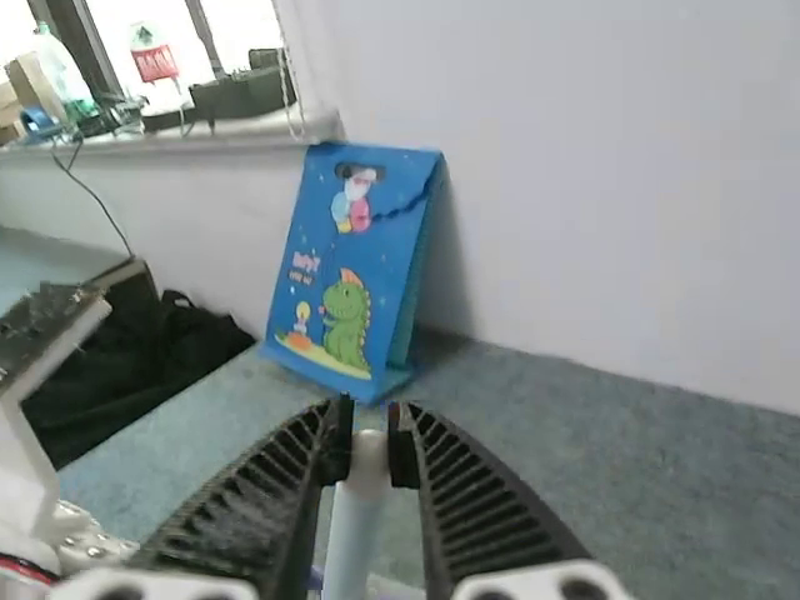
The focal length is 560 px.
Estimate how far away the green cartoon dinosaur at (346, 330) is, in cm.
57.8
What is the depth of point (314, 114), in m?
0.603
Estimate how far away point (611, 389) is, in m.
0.507
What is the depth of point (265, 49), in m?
0.730
